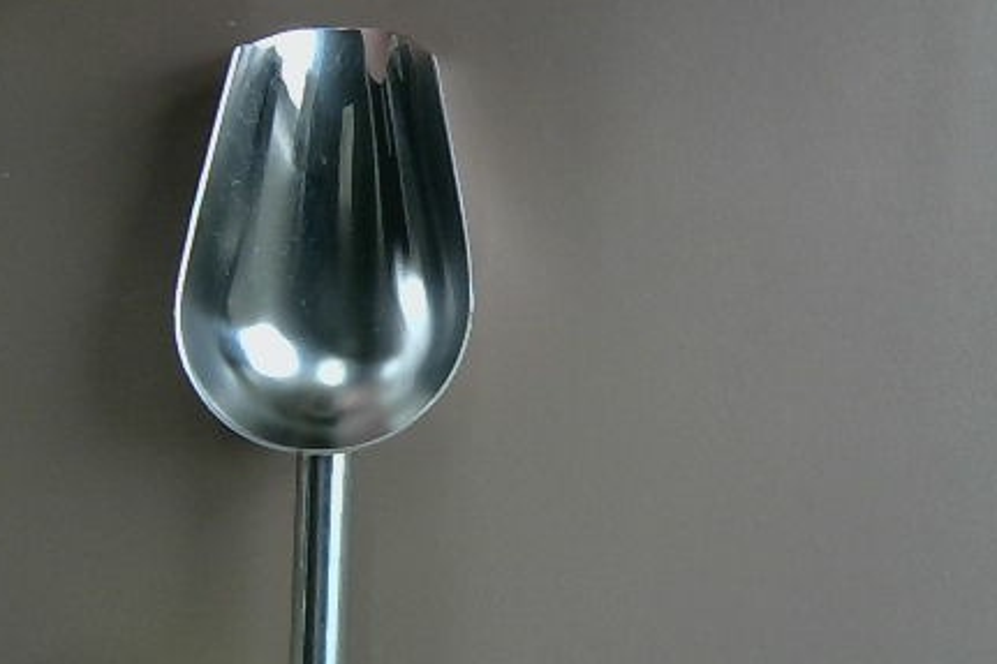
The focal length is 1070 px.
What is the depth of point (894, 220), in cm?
38.6
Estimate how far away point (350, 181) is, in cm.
37.7
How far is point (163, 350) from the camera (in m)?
0.39
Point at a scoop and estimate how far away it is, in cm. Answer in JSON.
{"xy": [325, 271], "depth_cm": 37.5}
